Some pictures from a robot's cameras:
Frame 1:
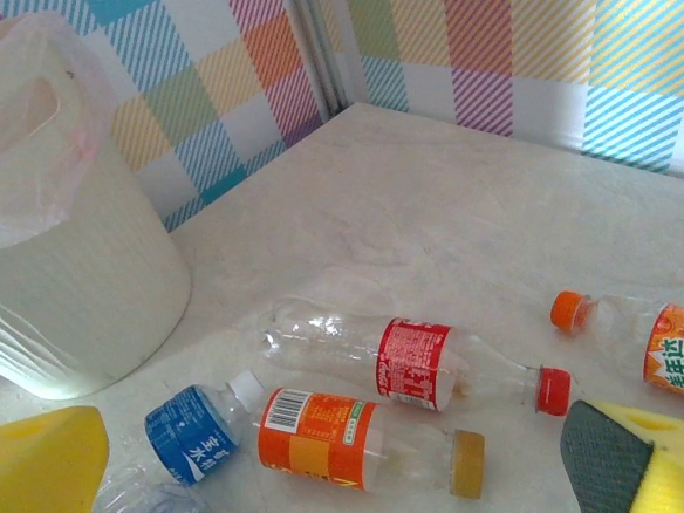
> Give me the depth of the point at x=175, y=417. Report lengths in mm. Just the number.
339
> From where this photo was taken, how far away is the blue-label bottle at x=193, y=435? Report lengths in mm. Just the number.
335
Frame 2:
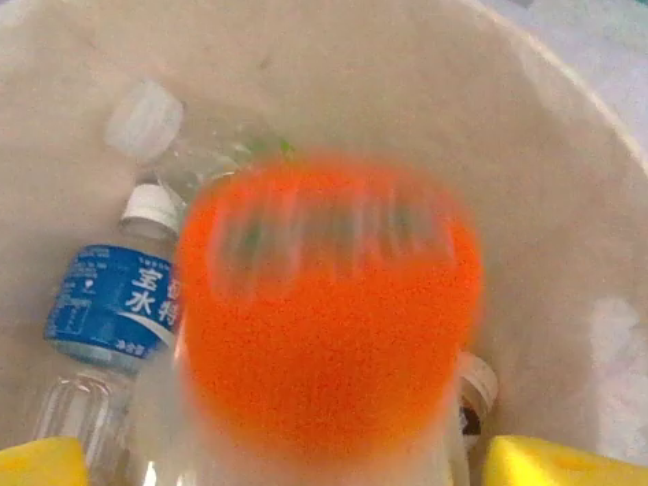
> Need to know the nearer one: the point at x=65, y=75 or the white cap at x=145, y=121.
point at x=65, y=75
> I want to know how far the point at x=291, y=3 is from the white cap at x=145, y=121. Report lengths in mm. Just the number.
83
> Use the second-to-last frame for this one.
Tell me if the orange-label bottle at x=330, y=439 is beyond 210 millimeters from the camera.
Yes
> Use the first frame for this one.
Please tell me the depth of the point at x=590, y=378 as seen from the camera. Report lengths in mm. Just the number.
343
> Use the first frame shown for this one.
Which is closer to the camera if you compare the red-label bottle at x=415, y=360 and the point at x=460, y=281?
red-label bottle at x=415, y=360
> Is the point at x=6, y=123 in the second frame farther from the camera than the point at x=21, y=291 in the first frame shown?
No
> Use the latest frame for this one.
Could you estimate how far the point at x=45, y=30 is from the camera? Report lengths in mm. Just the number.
181
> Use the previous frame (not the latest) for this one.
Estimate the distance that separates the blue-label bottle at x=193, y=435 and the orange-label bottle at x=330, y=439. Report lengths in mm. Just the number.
106
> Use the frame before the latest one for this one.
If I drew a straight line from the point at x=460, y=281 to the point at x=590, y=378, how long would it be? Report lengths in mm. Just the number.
138
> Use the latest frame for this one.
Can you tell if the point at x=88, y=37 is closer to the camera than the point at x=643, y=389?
No
